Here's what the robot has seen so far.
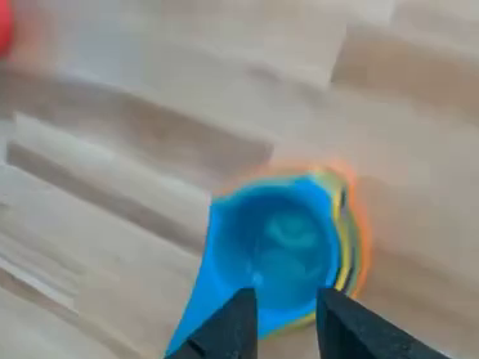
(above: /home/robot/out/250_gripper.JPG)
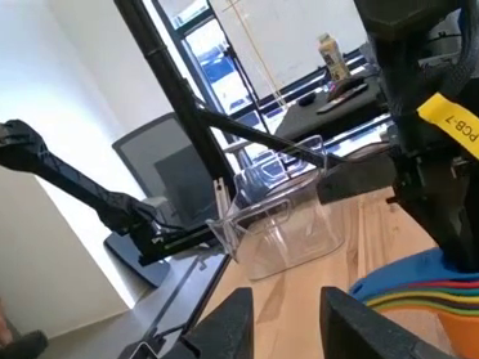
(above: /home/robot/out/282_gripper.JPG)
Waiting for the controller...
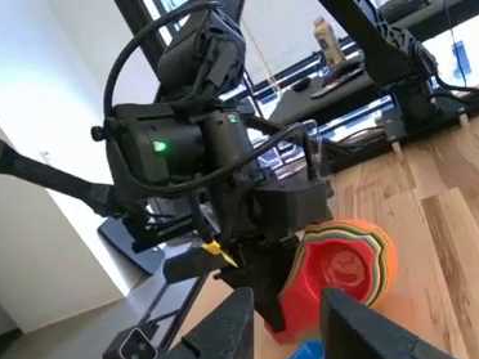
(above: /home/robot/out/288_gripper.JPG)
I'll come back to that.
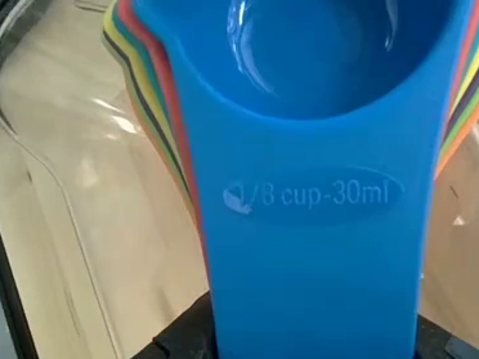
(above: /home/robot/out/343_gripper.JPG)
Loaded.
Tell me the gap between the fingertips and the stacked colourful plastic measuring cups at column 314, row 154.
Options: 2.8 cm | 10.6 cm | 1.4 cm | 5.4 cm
5.4 cm
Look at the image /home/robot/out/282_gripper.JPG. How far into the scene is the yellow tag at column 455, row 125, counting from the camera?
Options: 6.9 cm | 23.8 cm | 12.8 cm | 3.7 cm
23.8 cm
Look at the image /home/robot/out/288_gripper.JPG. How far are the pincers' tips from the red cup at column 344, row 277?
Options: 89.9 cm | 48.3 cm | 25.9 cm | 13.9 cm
25.9 cm
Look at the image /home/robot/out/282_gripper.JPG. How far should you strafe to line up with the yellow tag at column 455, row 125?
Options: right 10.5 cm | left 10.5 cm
right 10.5 cm
